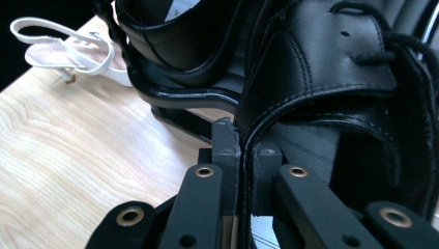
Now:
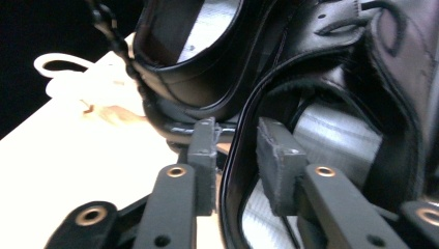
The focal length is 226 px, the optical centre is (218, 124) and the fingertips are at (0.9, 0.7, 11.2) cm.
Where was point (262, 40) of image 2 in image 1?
[245, 6]
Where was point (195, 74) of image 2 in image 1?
[179, 35]
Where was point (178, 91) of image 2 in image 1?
[163, 53]
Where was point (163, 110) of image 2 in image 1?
[148, 76]
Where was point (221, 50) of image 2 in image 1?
[205, 10]
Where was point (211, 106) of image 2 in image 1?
[195, 70]
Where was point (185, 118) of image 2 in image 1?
[170, 83]
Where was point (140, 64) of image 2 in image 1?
[124, 24]
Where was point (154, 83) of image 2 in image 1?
[139, 44]
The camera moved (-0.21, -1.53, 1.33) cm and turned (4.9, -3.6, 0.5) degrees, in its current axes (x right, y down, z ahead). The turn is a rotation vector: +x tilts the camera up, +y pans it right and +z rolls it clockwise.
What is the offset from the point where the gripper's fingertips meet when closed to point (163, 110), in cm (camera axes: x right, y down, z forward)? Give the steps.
In image 1: (148, 76)
Lens distortion: small
With the camera's turn undone = (148, 76) rotated by (-4.9, 3.6, -0.5) degrees = (164, 97)
Parallax in y = 97 - 110 = -13 px
Pixels from centre = 97 - 124 = -27 px
Depth = (focal length * move down - pixels from centre * move ahead) / parallax = (226 * (-1.53) - (-27) * 1.33) / (-13) = (-345.78 - (-35.91)) / (-13) = -309.87 / (-13) = 23.8 cm
Right of the camera = (x - centre x) * depth / focal length = (163 - 218) * 23.8 / 226 = -5.8 cm
Down from the camera = (y - centre y) * depth / focal length = (110 - 124) * 23.8 / 226 = -1.5 cm
From the fingertips = (right, down, depth) - fingertips = (-5.8, -1.5, 23.8) - (0.9, 0.7, 11.2) = (-6.7, -2.2, 12.6) cm
Between the fingers? no
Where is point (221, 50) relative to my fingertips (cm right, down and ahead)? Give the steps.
In image 1: (205, 10)
Lens distortion: small
With the camera's turn undone = (205, 10) rotated by (-4.9, 3.6, -0.5) degrees = (219, 34)
Parallax in y = 34 - 50 = -16 px
Pixels from centre = 34 - 124 = -90 px
Depth = (focal length * move down - pixels from centre * move ahead) / parallax = (226 * (-1.53) - (-90) * 1.33) / (-16) = (-345.78 - (-119.7)) / (-16) = -226.08 / (-16) = 14.1 cm
Right of the camera = (x - centre x) * depth / focal length = (221 - 218) * 14.1 / 226 = 0.2 cm
Down from the camera = (y - centre y) * depth / focal length = (50 - 124) * 14.1 / 226 = -4.6 cm
From the fingertips = (right, down, depth) - fingertips = (0.2, -4.6, 14.1) - (0.9, 0.7, 11.2) = (-0.7, -5.3, 2.9) cm
Between the fingers? no
